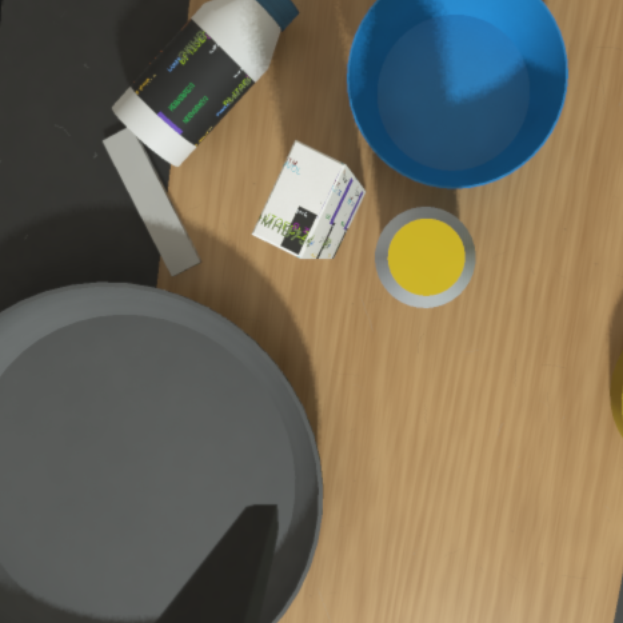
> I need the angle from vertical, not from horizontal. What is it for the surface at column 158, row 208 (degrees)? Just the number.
90
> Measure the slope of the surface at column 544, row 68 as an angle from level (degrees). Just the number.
68
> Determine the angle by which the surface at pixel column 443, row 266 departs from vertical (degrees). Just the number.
90
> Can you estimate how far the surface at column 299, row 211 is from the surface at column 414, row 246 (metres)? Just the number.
0.05
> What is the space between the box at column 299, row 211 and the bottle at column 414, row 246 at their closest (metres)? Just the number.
0.02
